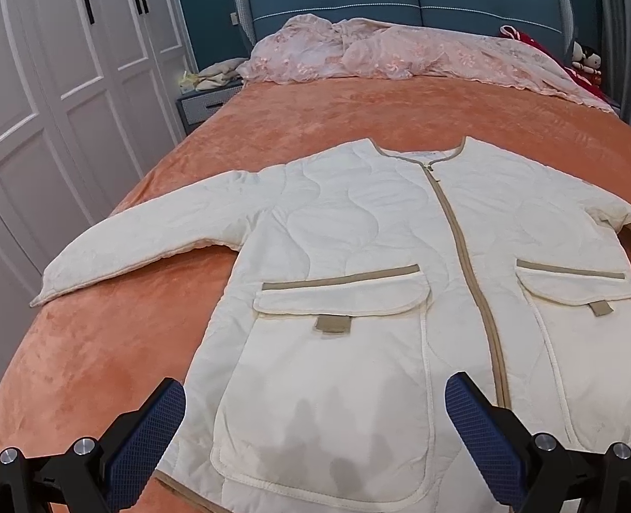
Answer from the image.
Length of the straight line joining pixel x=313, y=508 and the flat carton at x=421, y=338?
I can't tell, because I don't see any flat carton.
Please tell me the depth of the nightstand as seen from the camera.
156.2 cm
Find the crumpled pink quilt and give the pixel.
x=391, y=51
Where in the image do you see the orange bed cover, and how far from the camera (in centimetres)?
x=116, y=340, 29.5 cm
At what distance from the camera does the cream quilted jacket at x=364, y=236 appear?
34.6 cm
